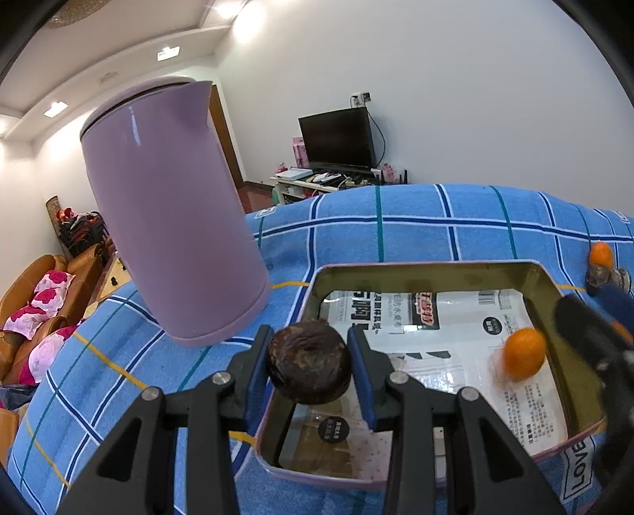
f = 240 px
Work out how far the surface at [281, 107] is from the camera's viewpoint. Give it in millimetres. 2174 millimetres
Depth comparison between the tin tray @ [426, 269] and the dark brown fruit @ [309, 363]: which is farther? The tin tray
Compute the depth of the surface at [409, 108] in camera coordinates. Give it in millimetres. 1147 millimetres
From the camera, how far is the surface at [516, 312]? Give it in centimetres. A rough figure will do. 16 centimetres
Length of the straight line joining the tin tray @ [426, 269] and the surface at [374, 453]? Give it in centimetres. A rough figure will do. 14 centimetres
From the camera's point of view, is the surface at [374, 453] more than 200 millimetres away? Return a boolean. False
